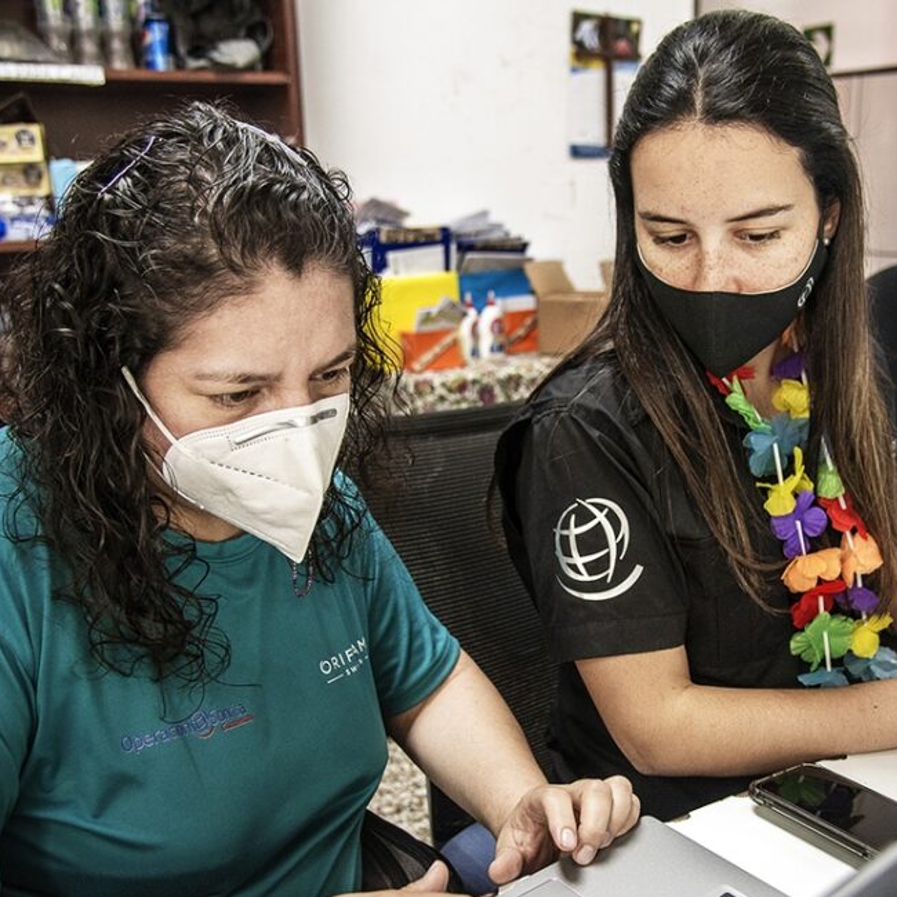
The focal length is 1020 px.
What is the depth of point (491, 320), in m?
2.79
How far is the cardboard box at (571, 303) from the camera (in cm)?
287.3
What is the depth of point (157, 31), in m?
2.44
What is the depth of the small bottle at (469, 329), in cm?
274.0
